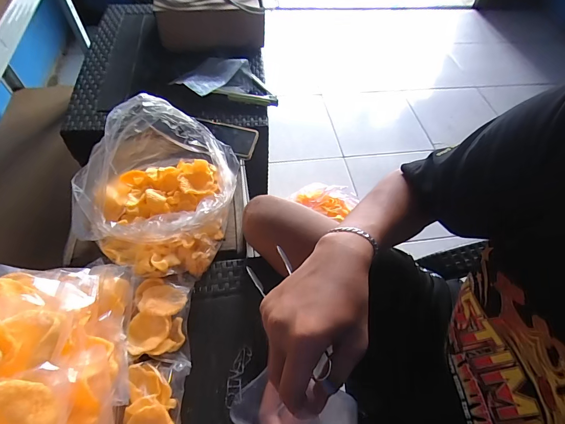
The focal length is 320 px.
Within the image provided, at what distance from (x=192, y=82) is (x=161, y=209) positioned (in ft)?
1.087

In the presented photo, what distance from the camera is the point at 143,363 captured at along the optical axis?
1.319ft

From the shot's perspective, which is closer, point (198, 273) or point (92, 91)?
point (198, 273)

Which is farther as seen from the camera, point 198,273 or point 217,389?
point 198,273

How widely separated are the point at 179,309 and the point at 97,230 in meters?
0.153

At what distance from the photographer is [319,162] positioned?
1.231 m

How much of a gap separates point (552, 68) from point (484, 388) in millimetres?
1965

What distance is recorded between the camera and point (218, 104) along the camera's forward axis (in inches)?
28.04

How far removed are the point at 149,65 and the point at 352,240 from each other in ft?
2.334

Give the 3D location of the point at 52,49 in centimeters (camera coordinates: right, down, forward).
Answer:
(-94.8, -66.9, 133.8)

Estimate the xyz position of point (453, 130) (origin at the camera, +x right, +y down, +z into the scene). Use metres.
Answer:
(0.788, -0.377, 1.496)

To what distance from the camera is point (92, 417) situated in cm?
30.0

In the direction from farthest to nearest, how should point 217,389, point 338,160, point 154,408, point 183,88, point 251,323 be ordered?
1. point 338,160
2. point 183,88
3. point 251,323
4. point 217,389
5. point 154,408

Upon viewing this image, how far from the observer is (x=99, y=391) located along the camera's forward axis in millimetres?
341

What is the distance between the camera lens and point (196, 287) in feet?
1.646

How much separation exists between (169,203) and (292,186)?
2.470ft

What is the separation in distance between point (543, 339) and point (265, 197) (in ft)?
1.170

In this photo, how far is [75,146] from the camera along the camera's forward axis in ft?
2.219

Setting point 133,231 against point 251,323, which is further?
point 251,323

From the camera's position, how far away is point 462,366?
13.76 inches

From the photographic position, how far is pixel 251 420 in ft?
0.894

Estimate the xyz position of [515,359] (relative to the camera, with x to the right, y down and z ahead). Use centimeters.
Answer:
(20.8, 13.1, 28.9)

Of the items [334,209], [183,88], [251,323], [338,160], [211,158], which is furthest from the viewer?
[338,160]
